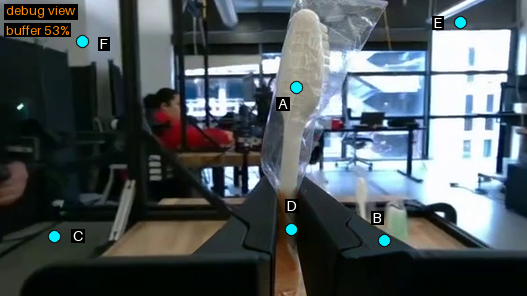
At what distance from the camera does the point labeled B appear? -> Around 6.2 centimeters
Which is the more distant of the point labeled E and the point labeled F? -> The point labeled E
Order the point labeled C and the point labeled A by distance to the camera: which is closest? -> The point labeled A
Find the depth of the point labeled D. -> Around 9.8 centimeters
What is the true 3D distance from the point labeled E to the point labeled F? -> Around 514.4 centimeters
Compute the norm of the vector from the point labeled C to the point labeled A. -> Around 80.0 centimeters
